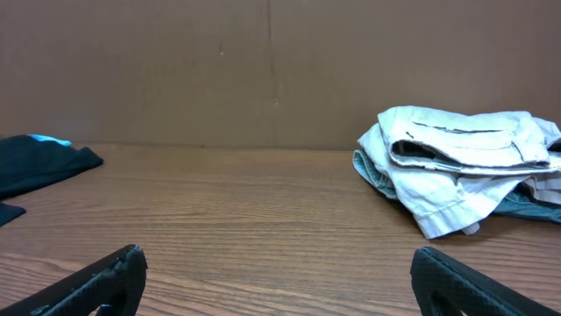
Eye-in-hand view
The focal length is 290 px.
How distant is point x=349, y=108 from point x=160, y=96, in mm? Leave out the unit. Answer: 415
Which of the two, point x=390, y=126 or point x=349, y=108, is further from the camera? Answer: point x=349, y=108
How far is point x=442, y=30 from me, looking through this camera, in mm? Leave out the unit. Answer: 484
